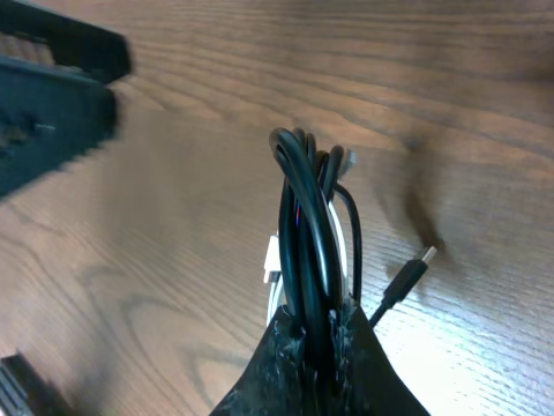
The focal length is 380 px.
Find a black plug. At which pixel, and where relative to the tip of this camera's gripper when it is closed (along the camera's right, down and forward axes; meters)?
[409, 279], offset (0.073, 0.010, 0.131)

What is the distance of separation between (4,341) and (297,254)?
0.702 meters

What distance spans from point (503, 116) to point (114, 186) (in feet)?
1.311

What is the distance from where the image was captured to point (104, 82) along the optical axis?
156 mm

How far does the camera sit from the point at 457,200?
0.704 feet

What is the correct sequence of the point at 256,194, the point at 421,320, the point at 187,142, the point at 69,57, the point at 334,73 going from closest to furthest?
the point at 69,57 < the point at 421,320 < the point at 334,73 < the point at 256,194 < the point at 187,142

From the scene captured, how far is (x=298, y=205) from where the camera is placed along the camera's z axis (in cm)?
9.9

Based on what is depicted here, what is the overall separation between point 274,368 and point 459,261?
0.598ft

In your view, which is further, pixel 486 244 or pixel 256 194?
pixel 256 194

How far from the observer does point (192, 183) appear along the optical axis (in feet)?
1.194

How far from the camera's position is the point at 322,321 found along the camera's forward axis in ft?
0.282

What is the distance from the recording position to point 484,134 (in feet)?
0.679

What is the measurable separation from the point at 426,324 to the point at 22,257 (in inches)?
23.68

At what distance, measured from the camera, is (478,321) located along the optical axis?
0.204 metres

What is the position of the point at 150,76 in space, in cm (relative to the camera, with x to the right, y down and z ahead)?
(-13.5, -14.2, 41.6)

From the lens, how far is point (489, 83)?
0.207 m

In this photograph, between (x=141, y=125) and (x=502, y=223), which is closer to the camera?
(x=502, y=223)

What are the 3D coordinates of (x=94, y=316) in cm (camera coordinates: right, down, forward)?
(-21.4, 12.7, 45.9)
